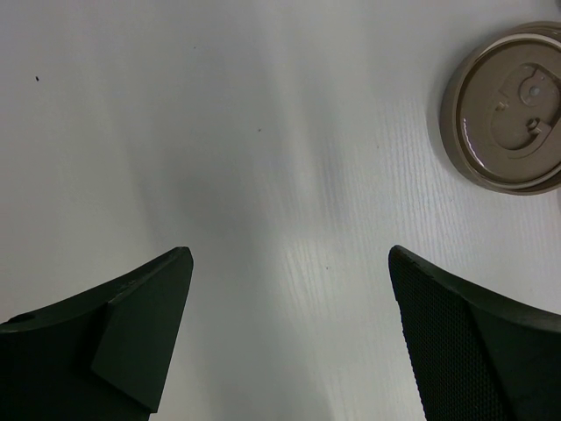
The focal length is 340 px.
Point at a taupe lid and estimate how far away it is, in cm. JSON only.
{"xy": [500, 111], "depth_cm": 24.2}
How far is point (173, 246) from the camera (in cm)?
25.0
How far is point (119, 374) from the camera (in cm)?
8.9
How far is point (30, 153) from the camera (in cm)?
23.3
